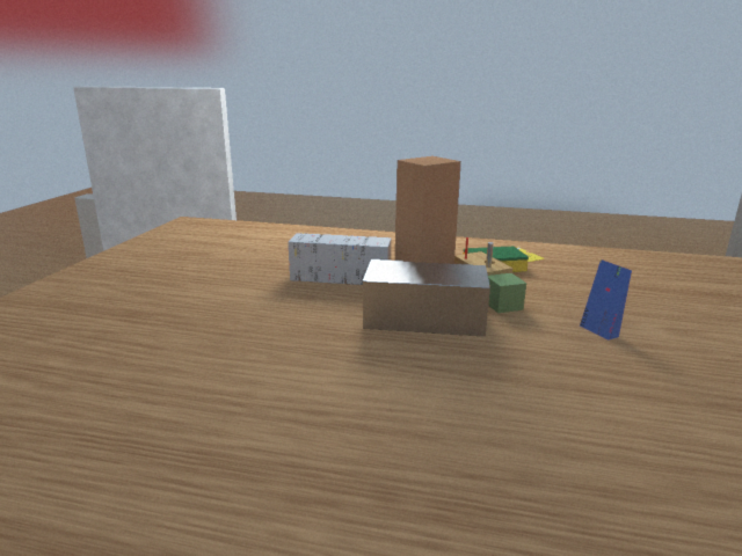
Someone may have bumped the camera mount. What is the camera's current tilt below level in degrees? 21
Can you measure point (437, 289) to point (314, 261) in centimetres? 28
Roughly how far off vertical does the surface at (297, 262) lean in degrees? 0
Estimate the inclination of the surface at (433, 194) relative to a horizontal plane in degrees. 90
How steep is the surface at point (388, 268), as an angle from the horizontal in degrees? 0
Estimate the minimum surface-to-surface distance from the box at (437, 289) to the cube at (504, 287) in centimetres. 2
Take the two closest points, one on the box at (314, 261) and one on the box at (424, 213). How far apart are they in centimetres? 1
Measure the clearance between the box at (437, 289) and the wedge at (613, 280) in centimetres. 14
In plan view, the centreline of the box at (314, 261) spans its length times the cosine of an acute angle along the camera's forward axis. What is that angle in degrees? 81
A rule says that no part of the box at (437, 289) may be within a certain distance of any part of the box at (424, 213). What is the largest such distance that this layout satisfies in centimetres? 5
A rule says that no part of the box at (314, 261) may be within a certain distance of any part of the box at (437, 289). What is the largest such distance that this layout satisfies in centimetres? 8
